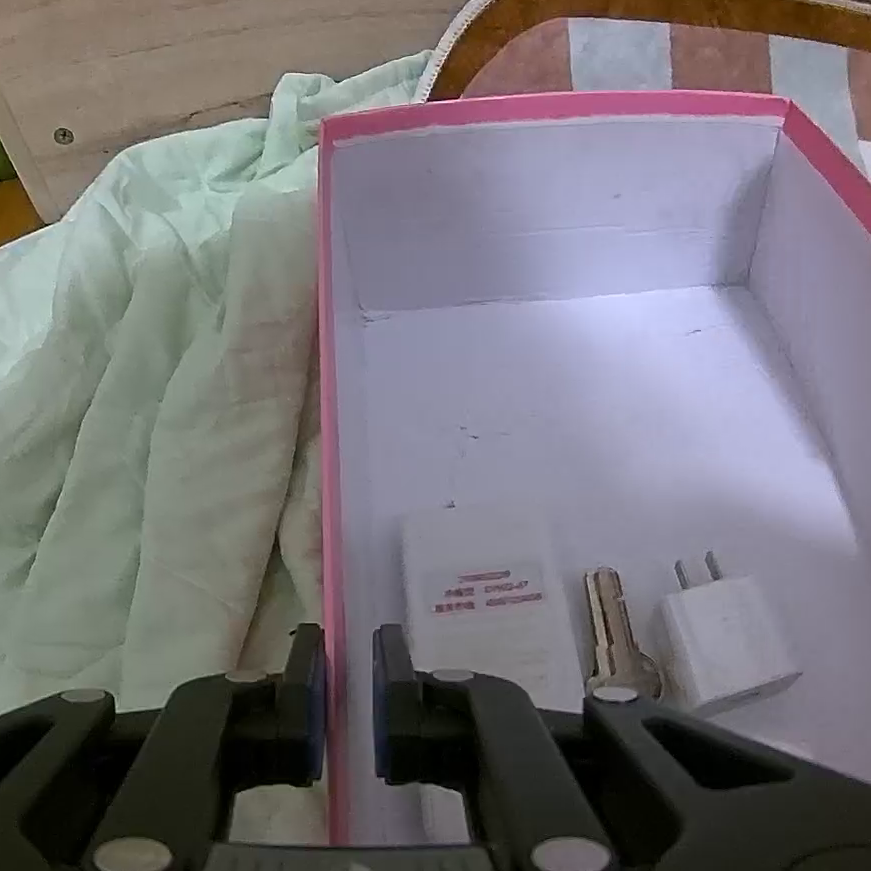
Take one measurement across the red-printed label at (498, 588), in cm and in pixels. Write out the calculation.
True size: about 3.7 cm
Opposite edges: (432, 594), (541, 585)
Apparent size = sqrt((541 - 432)^2 + (594 - 585)^2) = 109 px
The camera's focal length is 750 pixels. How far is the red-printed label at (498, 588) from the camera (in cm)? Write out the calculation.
Depth = focal length * true size / apparent size = 750 * 3.7 / 109 = 25.5 cm
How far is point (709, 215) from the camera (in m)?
0.29
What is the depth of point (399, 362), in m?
0.33
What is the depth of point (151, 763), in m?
0.07
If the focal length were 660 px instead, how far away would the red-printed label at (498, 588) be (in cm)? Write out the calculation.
Depth = focal length * true size / apparent size = 660 * 3.7 / 109 = 22.4 cm
